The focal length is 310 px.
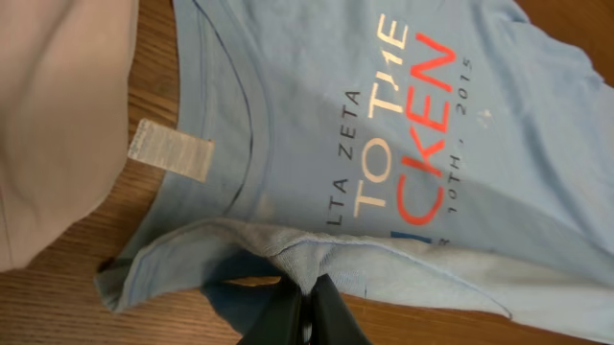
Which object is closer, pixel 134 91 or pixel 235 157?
pixel 134 91

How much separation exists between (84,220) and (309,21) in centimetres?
21.0

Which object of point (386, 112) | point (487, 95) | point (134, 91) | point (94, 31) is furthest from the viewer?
point (487, 95)

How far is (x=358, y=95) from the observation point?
267mm

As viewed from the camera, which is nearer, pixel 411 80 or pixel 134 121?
pixel 134 121

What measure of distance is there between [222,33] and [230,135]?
72 mm

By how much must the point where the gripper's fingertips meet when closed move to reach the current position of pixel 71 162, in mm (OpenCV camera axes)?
(-94, -38, 29)

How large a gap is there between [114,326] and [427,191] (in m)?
0.269

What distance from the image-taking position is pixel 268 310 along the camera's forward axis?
66 millimetres

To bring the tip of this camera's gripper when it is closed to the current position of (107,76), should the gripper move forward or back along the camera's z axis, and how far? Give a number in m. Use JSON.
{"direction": "forward", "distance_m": 0.031}

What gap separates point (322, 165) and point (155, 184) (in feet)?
0.402

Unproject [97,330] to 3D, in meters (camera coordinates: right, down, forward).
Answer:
(-0.129, 0.096, 0.189)

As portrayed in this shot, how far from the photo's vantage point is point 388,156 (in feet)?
0.919

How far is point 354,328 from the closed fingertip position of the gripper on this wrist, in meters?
0.037

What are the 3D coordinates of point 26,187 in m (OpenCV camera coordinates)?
(-0.106, 0.005, 0.116)

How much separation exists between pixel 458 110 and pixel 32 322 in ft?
1.217

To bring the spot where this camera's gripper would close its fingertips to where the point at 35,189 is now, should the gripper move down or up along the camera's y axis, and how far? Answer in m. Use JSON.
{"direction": "up", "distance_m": 0.028}

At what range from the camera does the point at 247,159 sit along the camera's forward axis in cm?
22.7

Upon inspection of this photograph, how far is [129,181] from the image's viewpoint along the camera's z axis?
0.194m

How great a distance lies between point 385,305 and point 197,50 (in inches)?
10.46

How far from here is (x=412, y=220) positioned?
0.287 m

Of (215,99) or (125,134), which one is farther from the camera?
(215,99)

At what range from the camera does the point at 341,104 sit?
0.260 m

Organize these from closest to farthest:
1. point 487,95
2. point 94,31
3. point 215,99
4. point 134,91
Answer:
point 94,31, point 134,91, point 215,99, point 487,95

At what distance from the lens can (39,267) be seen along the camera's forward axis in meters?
0.176

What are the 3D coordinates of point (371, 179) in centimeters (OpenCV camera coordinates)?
(5.6, 0.6, 27.2)

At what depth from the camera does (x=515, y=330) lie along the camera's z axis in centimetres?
38.0
